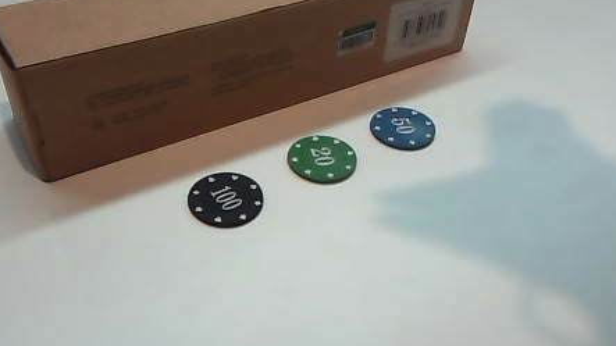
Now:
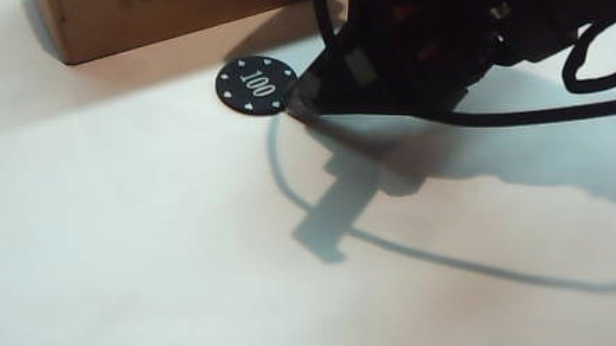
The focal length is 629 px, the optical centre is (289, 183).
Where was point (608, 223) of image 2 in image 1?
[529, 308]
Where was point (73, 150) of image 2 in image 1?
[48, 260]
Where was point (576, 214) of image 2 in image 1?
[501, 302]
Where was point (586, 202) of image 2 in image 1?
[509, 290]
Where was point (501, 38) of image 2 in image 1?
moved
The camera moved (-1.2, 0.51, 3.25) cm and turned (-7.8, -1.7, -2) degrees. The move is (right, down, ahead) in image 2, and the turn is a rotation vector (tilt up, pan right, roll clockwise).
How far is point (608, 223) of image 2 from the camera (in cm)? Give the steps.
In image 1: (529, 308)
Lens distortion: small
Corrected for the turn = (529, 308) rotated by (7.8, 1.7, 2) degrees = (543, 230)
Parallax in x = 543 - 608 = -65 px
Pixels from centre = 543 - 289 = 254 px
Depth = (focal length * move right - pixels from centre * move ahead) / parallax = (629 * (-1.2) - 254 * 3.25) / (-65) = (-754.8 - 825.5) / (-65) = -1580.3 / (-65) = 24.3 cm
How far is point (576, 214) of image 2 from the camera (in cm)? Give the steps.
In image 1: (501, 302)
Lens distortion: small
Corrected for the turn = (501, 302) rotated by (7.8, 1.7, 2) degrees = (515, 223)
Parallax in x = 515 - 576 = -61 px
Pixels from centre = 515 - 289 = 226 px
Depth = (focal length * move right - pixels from centre * move ahead) / parallax = (629 * (-1.2) - 226 * 3.25) / (-61) = (-754.8 - 734.5) / (-61) = -1489.3 / (-61) = 24.4 cm
